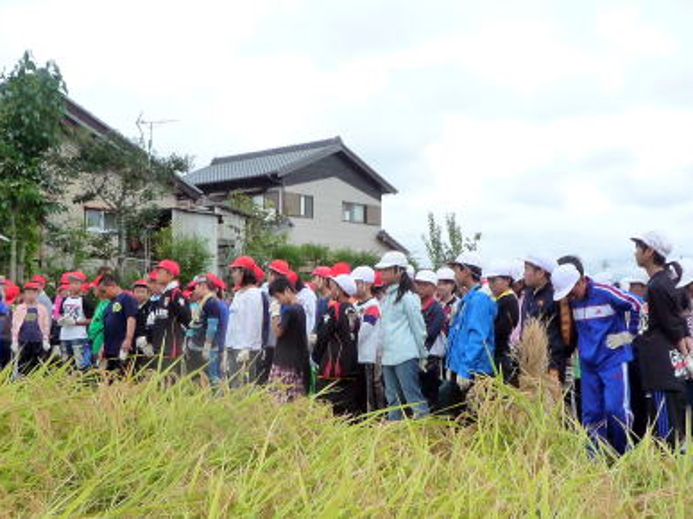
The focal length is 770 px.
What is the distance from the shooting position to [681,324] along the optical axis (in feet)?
15.6

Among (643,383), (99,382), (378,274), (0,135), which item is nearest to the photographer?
(99,382)

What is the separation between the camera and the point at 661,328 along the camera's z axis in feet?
15.6

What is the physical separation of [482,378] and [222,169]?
102 ft

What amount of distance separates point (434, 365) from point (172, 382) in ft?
10.5

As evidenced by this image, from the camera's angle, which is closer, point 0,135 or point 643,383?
point 643,383

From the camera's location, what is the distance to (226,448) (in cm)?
293

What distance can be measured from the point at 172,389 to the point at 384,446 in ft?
3.82

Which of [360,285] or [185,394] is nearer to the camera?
[185,394]

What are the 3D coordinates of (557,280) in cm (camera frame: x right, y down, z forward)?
(133, 13, 483)

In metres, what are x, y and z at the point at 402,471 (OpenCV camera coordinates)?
(0.19, 0.72, 2.61)

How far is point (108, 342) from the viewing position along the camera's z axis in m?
8.04

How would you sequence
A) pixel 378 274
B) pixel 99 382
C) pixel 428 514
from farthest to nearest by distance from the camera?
pixel 378 274
pixel 99 382
pixel 428 514

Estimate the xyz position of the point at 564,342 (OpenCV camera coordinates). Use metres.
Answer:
(1.45, 0.55, 5.07)

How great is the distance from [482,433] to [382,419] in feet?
2.25

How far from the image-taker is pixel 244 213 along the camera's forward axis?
25122mm

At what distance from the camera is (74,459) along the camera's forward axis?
290cm

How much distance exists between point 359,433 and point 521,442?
2.22ft

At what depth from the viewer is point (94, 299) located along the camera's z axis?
487 inches

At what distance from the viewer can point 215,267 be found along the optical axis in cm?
2288

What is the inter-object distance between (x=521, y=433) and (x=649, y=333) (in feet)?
6.06

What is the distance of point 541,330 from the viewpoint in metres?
4.44

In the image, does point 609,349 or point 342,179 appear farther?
point 342,179
